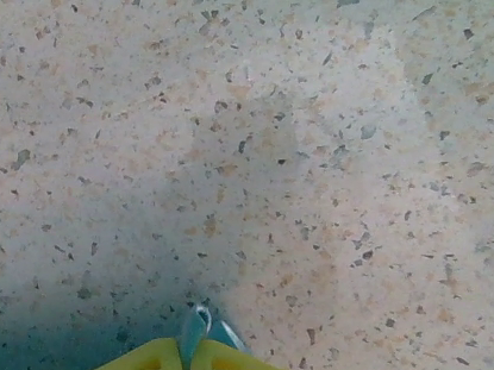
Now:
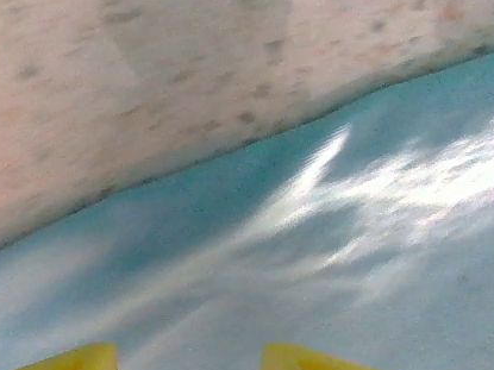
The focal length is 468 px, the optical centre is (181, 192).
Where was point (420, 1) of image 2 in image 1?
[420, 308]
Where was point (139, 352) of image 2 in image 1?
out of view
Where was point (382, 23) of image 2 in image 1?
[393, 321]
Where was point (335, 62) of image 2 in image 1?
[358, 346]
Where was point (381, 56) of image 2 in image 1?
[394, 344]
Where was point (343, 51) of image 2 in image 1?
[364, 339]
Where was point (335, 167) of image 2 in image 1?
out of view
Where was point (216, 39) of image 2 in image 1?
[267, 325]
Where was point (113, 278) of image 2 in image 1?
out of view
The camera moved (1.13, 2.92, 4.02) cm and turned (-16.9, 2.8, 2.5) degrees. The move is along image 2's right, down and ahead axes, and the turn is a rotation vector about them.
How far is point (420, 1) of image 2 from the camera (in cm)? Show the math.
In image 1: (420, 308)
Lens distortion: small
With the camera's turn undone = (420, 308) rotated by (16.9, -2.8, -2.5) degrees = (388, 157)
Shift in y = 157 − 1 = 156 px
Pixels from centre = 157 − 192 = -35 px
Depth = (focal length × move down − pixels from centre × move ahead) ÷ shift = (468 × 2.92 − (-35) × 4.02) ÷ 156 = (1366.56 − (-140.7)) ÷ 156 = 1507.26 ÷ 156 = 9.7 cm
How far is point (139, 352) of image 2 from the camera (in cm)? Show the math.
In image 1: out of view, so can't triangulate
Estimated depth ≈ 13.4 cm
